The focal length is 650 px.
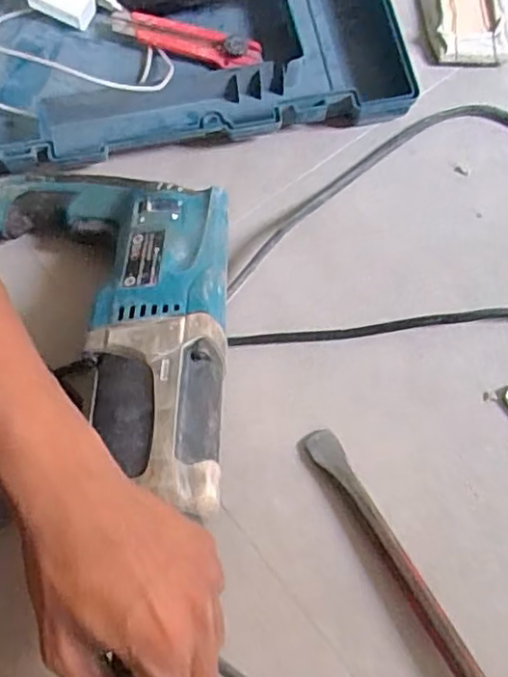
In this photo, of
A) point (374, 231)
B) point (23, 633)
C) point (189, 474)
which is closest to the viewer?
point (189, 474)

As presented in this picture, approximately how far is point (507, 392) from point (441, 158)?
21.3 cm

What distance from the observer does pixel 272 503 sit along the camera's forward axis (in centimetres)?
44.1

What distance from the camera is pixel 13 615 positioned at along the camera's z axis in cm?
41.7

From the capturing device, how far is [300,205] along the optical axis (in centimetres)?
53.4

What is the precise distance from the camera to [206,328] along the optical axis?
40.5cm

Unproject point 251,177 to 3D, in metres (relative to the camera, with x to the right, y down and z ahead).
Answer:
(-0.003, -0.140, 0.555)

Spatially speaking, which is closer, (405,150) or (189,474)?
(189,474)

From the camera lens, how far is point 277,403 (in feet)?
1.538

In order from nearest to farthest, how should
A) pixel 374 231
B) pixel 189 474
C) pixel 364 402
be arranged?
1. pixel 189 474
2. pixel 364 402
3. pixel 374 231

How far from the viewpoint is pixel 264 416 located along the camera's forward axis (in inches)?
18.29

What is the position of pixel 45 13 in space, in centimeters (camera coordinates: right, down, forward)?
(-19.7, -30.7, 59.2)

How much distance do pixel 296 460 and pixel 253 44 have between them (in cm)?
36.3

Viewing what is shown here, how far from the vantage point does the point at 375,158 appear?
554 mm

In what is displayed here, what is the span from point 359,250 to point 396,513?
0.202 m

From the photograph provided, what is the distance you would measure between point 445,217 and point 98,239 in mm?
279

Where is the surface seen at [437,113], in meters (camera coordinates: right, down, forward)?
(0.165, -0.203, 0.573)

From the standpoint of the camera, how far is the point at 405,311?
1.609ft

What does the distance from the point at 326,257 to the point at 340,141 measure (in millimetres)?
123

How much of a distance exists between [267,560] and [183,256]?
208 mm

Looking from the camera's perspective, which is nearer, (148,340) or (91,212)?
(148,340)

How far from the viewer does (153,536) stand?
304mm

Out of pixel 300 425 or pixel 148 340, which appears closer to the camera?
pixel 148 340
